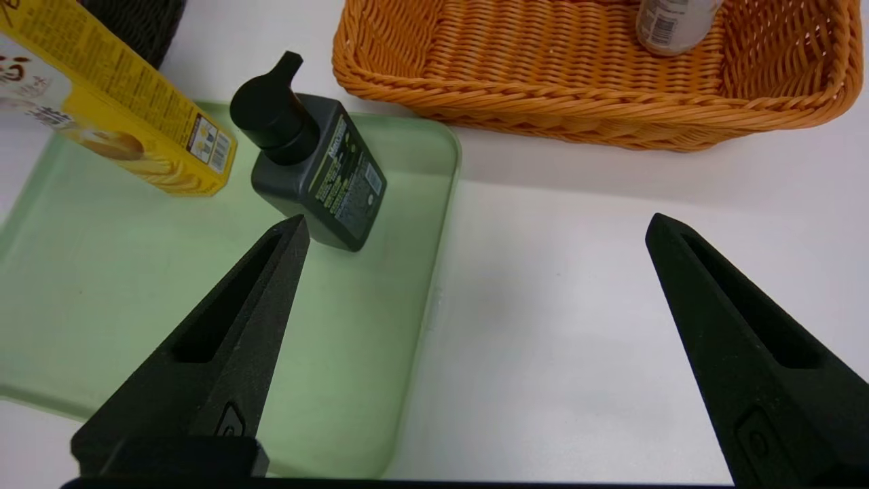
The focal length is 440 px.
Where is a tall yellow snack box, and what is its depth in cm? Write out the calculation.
Pixel: (115, 109)
Edge pixels: (85, 147), (134, 51)
Size in pixels = √((134 − 85)² + (147 − 51)²) = 108 px
Actual size ≈ 7.1 cm
Distance = focal length × actual size ÷ size in pixels = 440 × 7.1 ÷ 108 = 28.9 cm
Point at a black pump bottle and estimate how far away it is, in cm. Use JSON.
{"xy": [318, 177], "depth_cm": 24.5}
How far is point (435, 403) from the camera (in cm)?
28.6
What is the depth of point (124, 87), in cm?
26.9
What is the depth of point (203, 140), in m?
0.337
